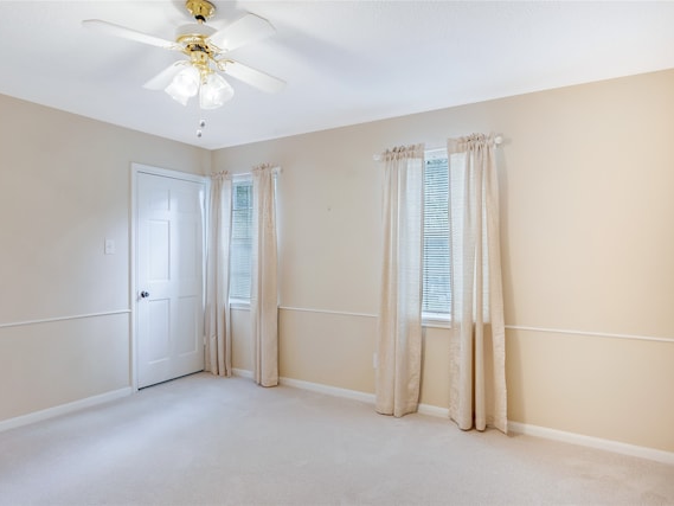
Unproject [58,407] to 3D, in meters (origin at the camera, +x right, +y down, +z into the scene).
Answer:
(-2.23, 1.23, 3.33)

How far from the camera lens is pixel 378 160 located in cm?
357

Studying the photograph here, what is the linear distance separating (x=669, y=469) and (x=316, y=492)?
2126mm

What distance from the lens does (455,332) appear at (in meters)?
3.21

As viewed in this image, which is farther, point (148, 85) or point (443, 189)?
point (443, 189)

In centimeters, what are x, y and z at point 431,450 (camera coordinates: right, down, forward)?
(62, 130, 276)

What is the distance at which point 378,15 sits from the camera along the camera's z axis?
6.75 feet

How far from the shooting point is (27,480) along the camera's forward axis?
2377 mm

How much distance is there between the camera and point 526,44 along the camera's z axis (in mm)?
2347

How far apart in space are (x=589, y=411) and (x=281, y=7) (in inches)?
122

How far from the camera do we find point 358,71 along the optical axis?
2.70 metres

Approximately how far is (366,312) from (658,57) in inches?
104

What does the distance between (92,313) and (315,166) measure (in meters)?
2.37

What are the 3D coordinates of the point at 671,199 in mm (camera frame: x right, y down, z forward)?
(2077, -332, 2620)

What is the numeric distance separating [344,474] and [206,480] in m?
0.79

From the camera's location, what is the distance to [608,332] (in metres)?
2.79

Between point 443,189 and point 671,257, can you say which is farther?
point 443,189

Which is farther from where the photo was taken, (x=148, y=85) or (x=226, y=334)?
(x=226, y=334)

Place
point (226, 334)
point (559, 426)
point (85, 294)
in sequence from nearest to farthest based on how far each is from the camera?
point (559, 426), point (85, 294), point (226, 334)

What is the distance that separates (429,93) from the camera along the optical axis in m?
3.07

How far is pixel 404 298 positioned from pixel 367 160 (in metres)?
1.25

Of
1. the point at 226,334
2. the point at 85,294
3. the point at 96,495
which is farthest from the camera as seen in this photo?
the point at 226,334

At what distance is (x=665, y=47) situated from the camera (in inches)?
93.1
